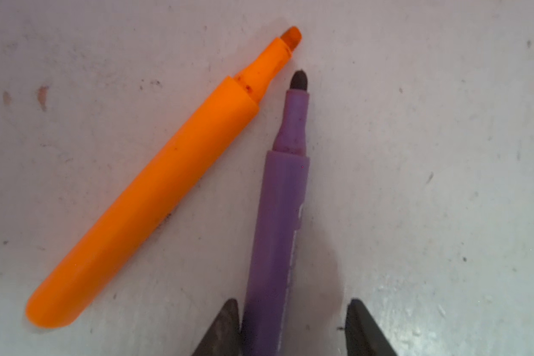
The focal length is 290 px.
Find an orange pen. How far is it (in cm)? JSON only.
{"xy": [148, 199], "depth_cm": 9.1}
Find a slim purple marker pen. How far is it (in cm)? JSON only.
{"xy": [282, 185], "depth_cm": 9.1}
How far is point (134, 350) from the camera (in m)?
0.104
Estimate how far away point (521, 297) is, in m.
0.105
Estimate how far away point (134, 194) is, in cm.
9.1
